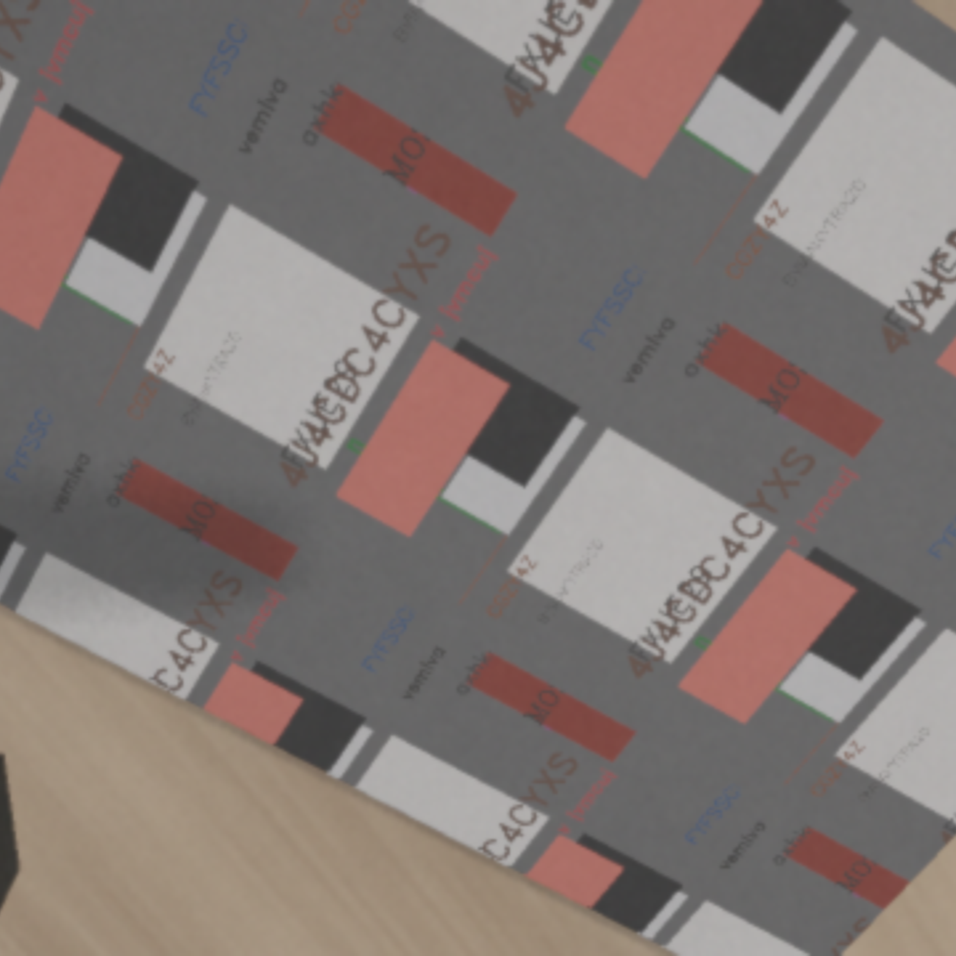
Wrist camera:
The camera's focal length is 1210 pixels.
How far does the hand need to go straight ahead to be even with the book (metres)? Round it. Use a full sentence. The forward distance from the fingertips along the gripper's pointing direction to the book is 0.06m.
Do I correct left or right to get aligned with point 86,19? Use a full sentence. To grasp point 86,19, the jaws have to slide left.
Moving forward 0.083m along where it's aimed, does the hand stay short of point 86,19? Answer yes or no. no
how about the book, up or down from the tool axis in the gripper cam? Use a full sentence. The gripper, to aim squarely at the book, must move in the image up.
